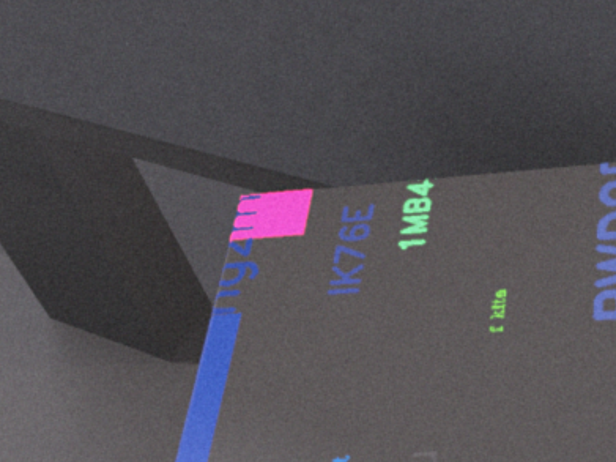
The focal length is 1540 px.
<question>Give me the range from the camera to point 320,221. No need to be exact.</question>
<answer>0.26 metres</answer>
<question>Say whether point 161,183 sits closer to the lens than point 114,46 does. Return a boolean.</question>
<answer>false</answer>
<question>How far into the scene is point 476,262, counting from the camera? No need to be exact.</question>
<answer>0.24 metres</answer>
